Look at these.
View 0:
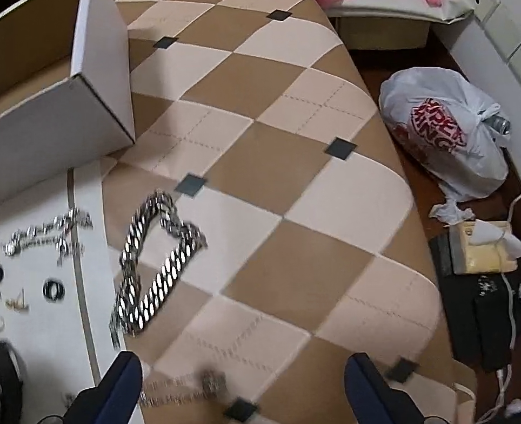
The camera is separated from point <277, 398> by 14.3 cm.
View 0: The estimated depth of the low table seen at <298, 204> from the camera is 17.2 cm.
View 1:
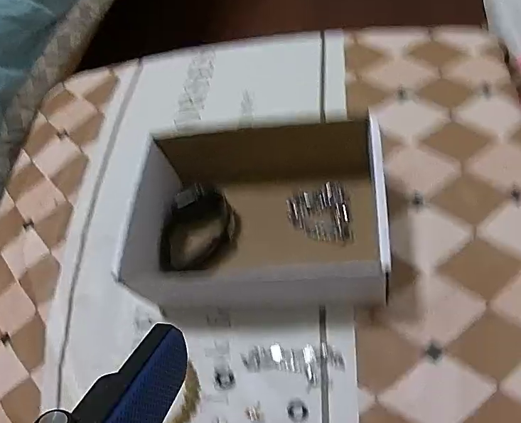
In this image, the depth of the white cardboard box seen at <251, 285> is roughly 27.0 cm.
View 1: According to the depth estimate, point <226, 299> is 30.2 cm from the camera.
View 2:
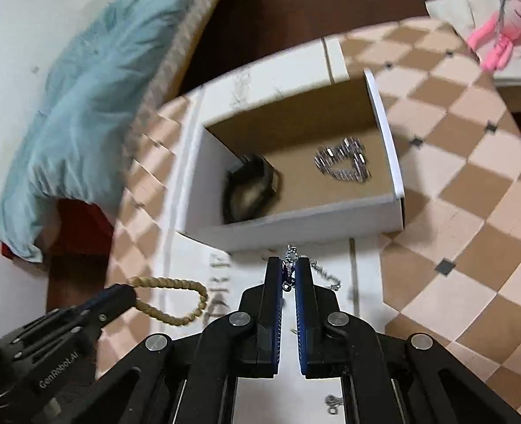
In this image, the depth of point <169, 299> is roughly 30.2 cm.
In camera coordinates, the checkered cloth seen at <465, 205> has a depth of 17.8 cm.
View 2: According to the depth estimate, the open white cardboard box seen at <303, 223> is 18.9 cm from the camera.
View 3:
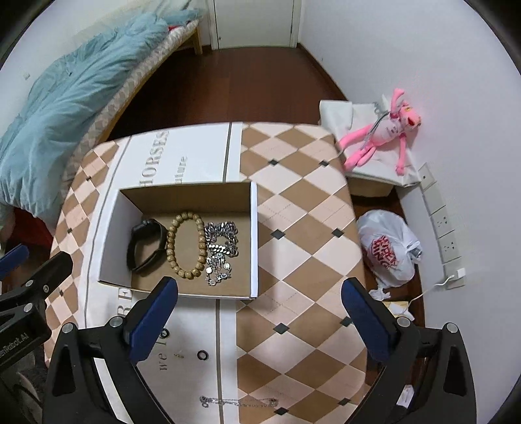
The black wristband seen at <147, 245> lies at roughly 25.2 cm from the camera.
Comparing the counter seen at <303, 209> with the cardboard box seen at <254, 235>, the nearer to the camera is the cardboard box.
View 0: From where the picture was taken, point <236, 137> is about 18.6 cm away.
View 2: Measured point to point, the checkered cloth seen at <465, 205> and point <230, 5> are 237.0 cm apart.
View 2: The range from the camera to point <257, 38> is 128.7 cm.
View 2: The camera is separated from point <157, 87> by 61.8 cm.
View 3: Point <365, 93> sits 78.2 cm from the camera.
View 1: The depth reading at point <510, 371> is 24.8 cm.
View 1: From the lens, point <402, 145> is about 36.2 cm away.
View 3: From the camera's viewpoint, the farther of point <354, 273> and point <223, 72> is point <223, 72>.
